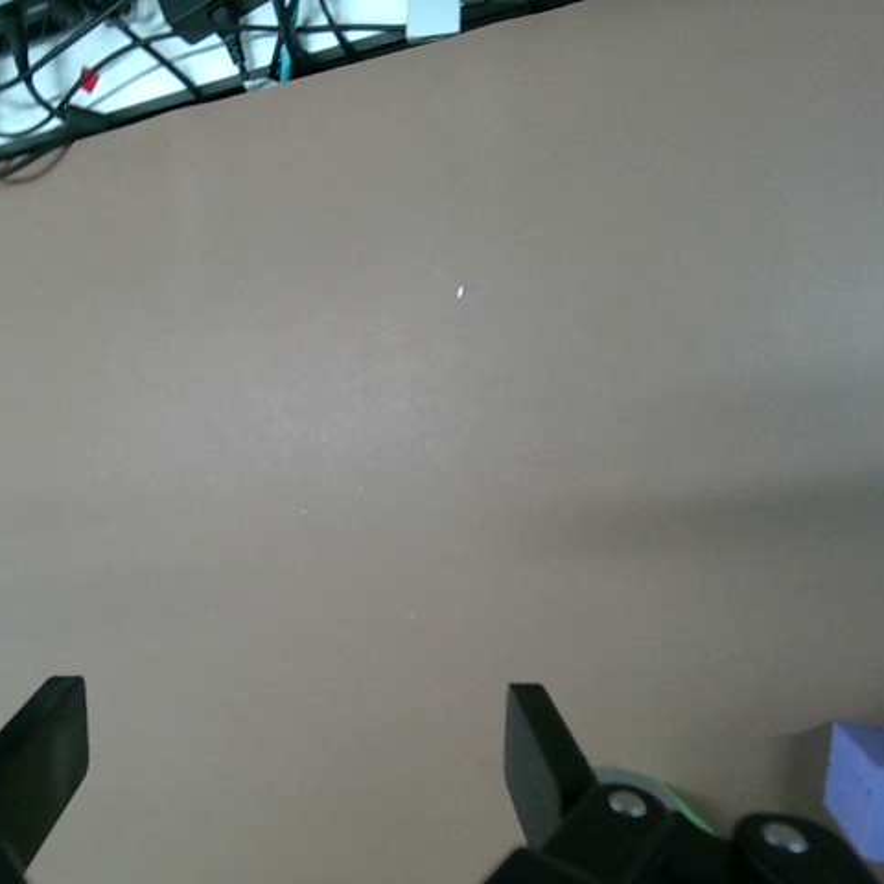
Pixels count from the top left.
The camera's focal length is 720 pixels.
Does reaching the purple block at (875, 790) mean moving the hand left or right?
right
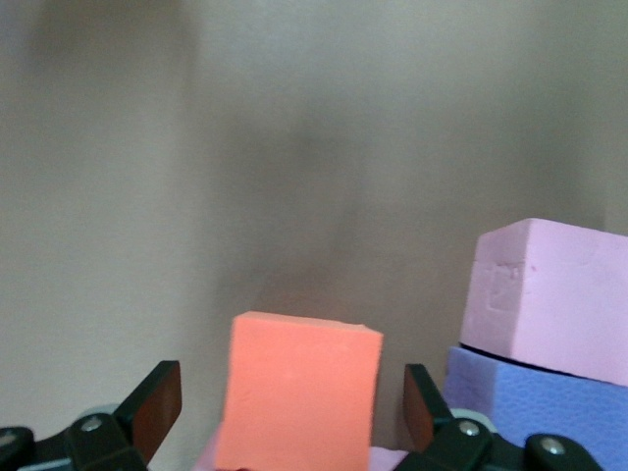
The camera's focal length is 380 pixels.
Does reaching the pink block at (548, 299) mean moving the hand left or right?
right
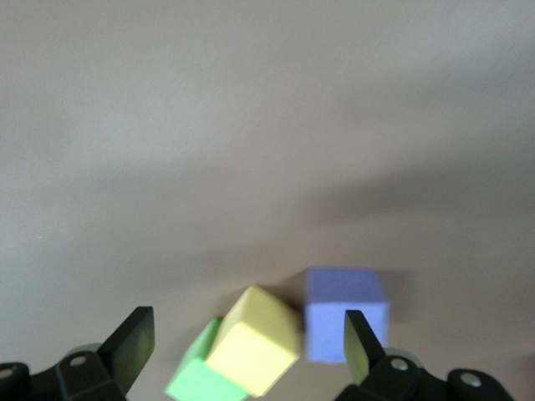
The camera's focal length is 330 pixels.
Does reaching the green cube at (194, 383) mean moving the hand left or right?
left
